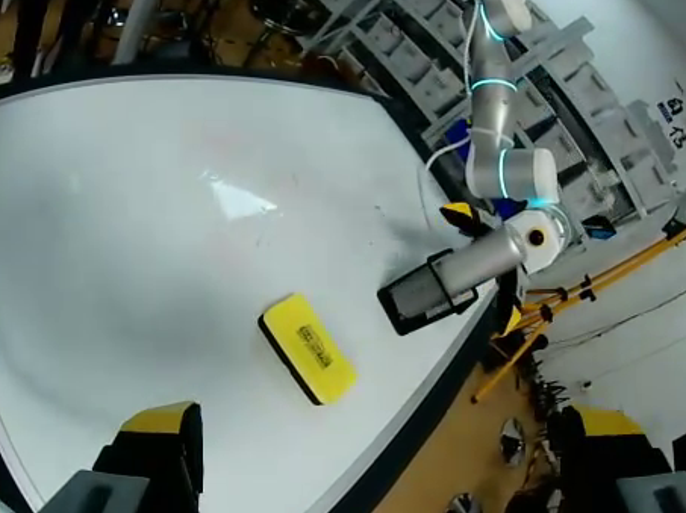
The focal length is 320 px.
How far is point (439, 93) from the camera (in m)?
1.894
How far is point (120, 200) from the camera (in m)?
0.234
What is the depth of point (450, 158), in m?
1.999
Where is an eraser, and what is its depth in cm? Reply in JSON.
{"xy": [309, 350], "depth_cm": 29.6}
